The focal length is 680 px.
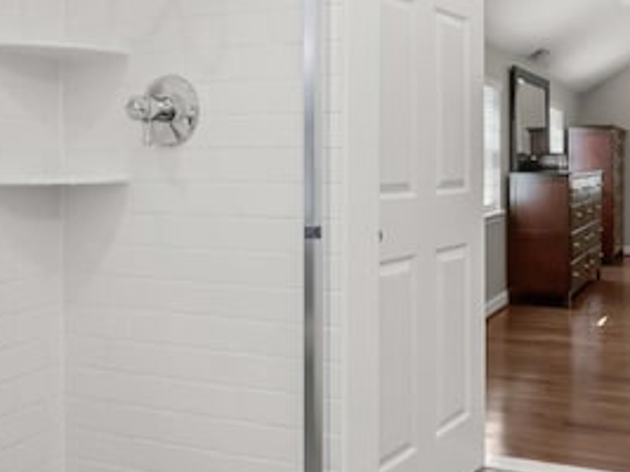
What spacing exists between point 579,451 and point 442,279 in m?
0.94

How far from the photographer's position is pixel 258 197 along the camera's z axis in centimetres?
172

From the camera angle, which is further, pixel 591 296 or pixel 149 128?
pixel 591 296

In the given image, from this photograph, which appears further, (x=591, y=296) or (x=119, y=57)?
(x=591, y=296)

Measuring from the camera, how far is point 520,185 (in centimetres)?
508

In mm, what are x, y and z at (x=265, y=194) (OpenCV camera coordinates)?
(-105, -105, 1708)

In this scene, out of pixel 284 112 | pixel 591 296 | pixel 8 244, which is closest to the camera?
pixel 284 112

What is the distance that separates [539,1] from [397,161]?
2991 mm

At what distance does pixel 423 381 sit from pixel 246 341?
0.75 metres

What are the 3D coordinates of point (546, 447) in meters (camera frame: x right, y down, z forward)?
(0.92, 0.83, 2.70)

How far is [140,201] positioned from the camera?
1920 millimetres

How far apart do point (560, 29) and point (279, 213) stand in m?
4.33

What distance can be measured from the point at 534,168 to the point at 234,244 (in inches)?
154

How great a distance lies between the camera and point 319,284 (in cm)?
161

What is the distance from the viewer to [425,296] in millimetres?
2270

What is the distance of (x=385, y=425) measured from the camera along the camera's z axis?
213 centimetres

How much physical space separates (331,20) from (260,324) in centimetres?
74

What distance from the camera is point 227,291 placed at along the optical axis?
5.90ft

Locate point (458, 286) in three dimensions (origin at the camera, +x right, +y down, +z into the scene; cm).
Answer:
(52, 18, 245)

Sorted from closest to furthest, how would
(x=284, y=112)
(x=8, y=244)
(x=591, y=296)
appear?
1. (x=284, y=112)
2. (x=8, y=244)
3. (x=591, y=296)

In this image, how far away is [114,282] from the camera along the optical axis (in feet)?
6.59

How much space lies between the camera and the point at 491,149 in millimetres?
4914

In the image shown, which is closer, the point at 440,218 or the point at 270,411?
the point at 270,411
